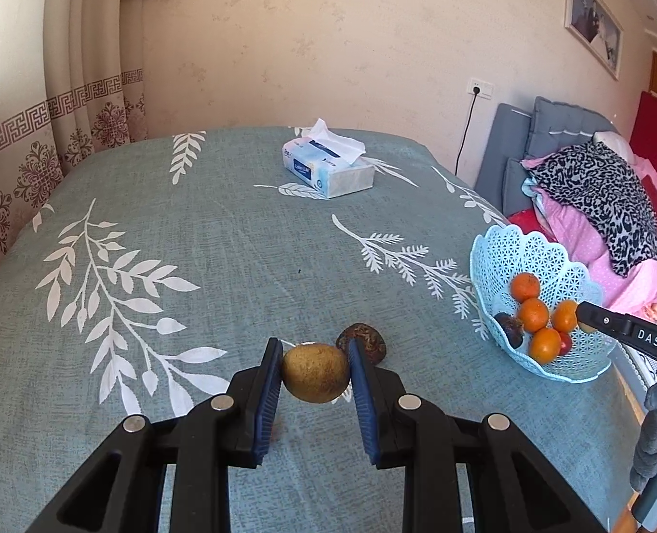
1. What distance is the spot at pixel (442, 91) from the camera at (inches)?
46
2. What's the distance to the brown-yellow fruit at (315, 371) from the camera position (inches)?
4
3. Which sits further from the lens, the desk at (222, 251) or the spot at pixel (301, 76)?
spot at pixel (301, 76)
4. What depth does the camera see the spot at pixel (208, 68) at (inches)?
34
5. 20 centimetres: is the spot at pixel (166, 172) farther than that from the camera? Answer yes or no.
Yes
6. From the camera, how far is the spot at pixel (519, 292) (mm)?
291
